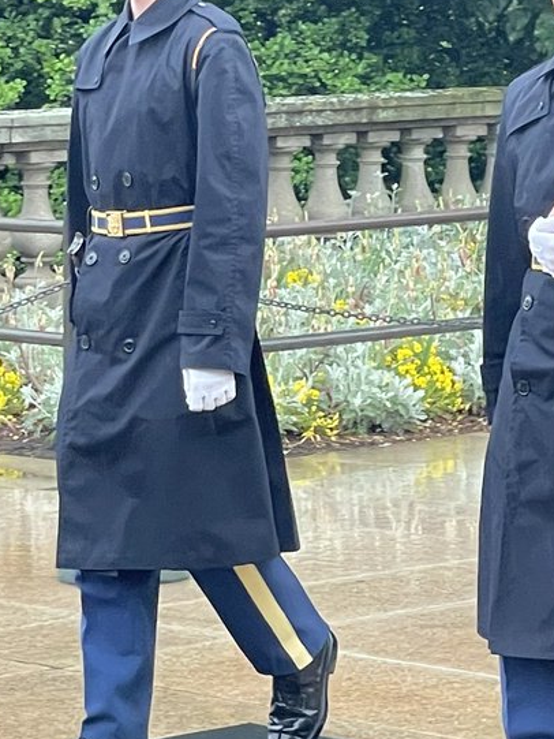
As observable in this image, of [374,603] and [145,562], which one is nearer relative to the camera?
[145,562]

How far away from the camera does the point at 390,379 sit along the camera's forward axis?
1186 cm

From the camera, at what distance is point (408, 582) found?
8718mm

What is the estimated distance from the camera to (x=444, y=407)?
1218 centimetres

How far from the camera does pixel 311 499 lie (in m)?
10.3

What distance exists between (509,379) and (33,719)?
1.93 metres

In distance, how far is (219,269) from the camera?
594 centimetres

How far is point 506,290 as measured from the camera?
5.60m

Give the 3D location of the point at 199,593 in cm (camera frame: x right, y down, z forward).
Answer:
(-23, 67, 873)

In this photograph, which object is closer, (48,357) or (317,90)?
(48,357)

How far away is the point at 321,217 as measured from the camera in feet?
50.4

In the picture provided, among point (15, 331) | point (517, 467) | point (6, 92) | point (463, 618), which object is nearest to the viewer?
point (517, 467)

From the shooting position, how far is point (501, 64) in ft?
69.2

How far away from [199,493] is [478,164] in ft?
43.2

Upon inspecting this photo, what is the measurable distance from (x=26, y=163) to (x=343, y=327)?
2406mm

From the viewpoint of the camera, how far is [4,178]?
1832 centimetres

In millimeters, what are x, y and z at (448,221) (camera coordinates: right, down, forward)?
(694, -598, 11743)

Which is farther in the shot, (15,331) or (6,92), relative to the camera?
(6,92)

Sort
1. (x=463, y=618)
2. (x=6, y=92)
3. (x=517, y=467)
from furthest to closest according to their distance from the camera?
(x=6, y=92)
(x=463, y=618)
(x=517, y=467)

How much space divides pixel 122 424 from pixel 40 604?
7.86ft

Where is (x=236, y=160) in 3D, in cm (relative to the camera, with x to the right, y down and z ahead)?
(-8, -43, 599)

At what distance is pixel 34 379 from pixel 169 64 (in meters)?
5.95

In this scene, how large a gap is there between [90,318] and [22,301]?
479 cm
